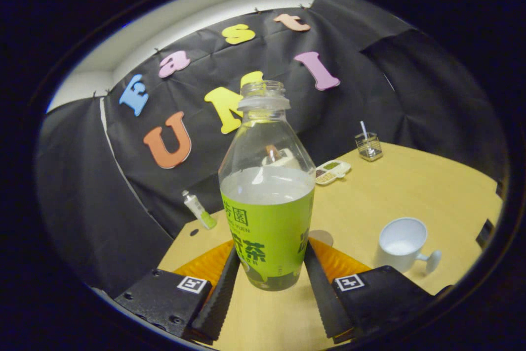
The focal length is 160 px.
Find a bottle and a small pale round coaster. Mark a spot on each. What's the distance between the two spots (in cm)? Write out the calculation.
Bottle: at (266, 167), depth ≈ 8.2 cm
Small pale round coaster: at (319, 235), depth ≈ 34.0 cm
Offset across the image ≈ 20.0 cm
Depth offset = 34.0 - 8.2 = 25.8 cm
Straight-line distance = √(offset across the image² + depth offset²) = √(20.0² + 25.8²) = 32.6 cm
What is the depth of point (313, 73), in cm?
65.1
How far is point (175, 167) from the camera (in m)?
0.76
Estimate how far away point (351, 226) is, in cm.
31.9
